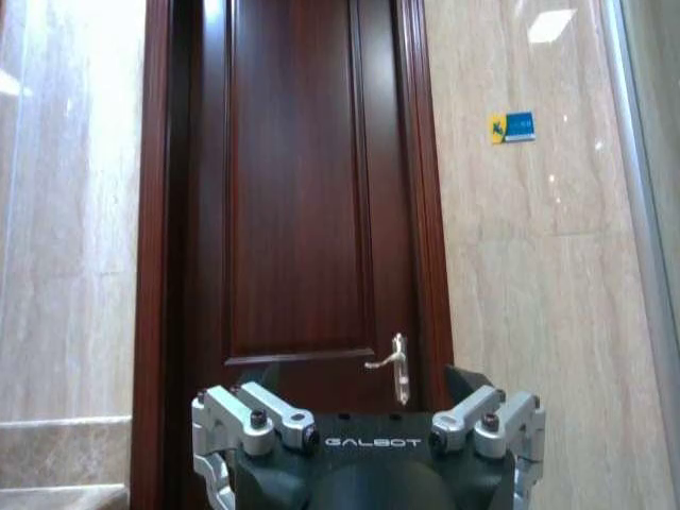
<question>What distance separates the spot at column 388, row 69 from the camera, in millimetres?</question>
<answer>I'd say 1059 millimetres.</answer>
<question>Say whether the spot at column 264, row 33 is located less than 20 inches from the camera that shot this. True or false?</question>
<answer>false</answer>
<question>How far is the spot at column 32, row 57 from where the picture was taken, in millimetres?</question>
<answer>Maybe 1039 millimetres.</answer>
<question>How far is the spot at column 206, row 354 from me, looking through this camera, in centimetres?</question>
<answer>About 96.2 centimetres from the camera.</answer>
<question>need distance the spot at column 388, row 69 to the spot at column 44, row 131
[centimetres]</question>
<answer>roughly 102.1 centimetres</answer>
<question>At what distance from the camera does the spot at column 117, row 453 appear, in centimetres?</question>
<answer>It's roughly 83.3 centimetres from the lens.</answer>
